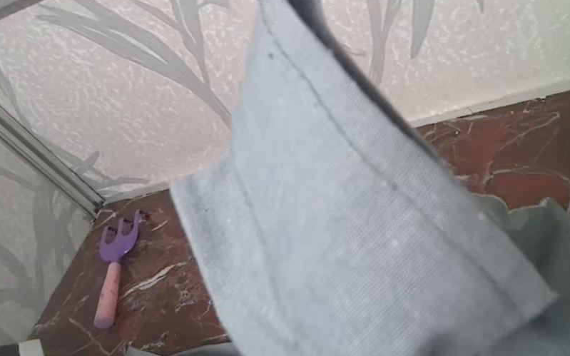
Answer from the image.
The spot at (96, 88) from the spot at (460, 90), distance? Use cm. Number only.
59.5

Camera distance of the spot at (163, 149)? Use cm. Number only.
94.0

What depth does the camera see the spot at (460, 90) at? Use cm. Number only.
67.9

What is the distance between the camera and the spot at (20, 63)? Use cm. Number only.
86.3

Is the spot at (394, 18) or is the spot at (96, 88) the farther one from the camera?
spot at (96, 88)

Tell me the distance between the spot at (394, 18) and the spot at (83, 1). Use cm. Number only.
44.6

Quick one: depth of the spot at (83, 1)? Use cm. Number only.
74.0

